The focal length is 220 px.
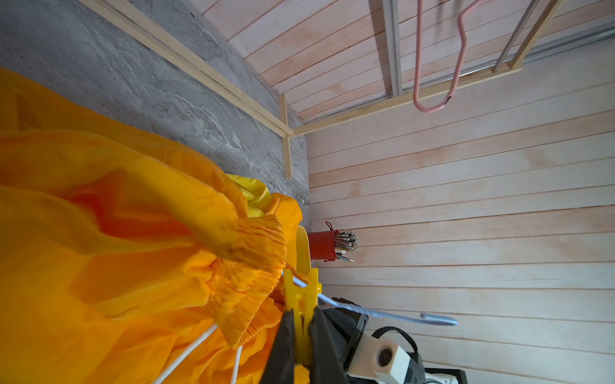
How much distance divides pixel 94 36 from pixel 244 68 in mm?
332

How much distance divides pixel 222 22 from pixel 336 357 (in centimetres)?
64.3

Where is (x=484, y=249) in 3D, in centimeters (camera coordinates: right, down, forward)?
(57.6, 15.6, 67.9)

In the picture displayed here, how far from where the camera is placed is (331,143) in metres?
0.925

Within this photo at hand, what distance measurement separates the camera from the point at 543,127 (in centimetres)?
65.2

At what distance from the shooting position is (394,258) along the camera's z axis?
78.3 centimetres

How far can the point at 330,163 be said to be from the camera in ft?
3.012

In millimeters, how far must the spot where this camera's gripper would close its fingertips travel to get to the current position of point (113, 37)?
423

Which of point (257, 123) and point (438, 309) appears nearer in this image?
point (257, 123)

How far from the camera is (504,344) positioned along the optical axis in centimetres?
63.3

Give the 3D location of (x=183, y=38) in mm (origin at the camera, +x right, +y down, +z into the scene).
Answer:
(-224, -279, 407)

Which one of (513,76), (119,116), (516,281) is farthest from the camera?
(513,76)

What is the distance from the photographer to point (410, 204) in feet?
2.562

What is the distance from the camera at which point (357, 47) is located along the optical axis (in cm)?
61.7

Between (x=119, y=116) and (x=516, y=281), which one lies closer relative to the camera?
(x=119, y=116)

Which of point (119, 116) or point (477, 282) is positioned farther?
point (477, 282)

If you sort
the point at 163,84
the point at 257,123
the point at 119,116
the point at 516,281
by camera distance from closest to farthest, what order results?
1. the point at 119,116
2. the point at 163,84
3. the point at 257,123
4. the point at 516,281

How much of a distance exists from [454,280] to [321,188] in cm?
54.8

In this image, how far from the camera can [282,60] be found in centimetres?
62.7

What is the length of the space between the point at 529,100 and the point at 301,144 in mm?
737

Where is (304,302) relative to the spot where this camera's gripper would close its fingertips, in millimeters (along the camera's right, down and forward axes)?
(1, -6, 0)

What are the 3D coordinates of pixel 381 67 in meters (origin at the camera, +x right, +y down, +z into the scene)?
(0.257, -0.393, 0.697)

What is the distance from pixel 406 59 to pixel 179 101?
66.0 centimetres

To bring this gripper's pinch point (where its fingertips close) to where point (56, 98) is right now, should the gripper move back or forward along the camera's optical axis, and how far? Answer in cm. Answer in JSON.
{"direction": "forward", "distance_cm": 12.8}

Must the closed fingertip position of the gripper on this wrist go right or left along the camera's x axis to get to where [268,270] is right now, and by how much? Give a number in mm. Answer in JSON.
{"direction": "left", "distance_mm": 25}

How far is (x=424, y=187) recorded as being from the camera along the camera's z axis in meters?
0.767

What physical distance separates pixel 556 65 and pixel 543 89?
0.070 meters
